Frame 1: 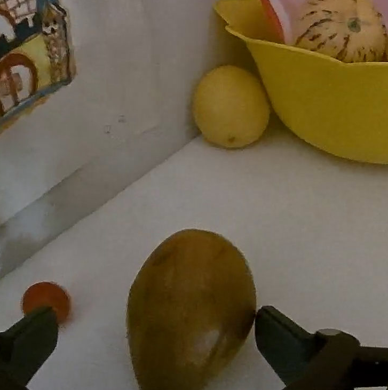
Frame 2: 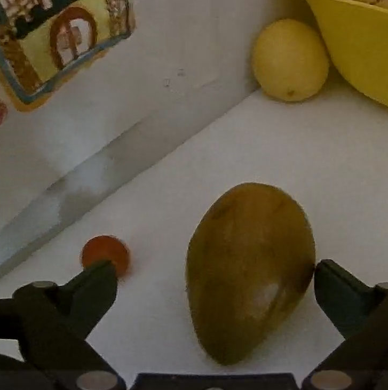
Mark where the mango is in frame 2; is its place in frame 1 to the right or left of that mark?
left

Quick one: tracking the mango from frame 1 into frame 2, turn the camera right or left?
right

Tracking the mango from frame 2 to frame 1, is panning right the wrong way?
yes

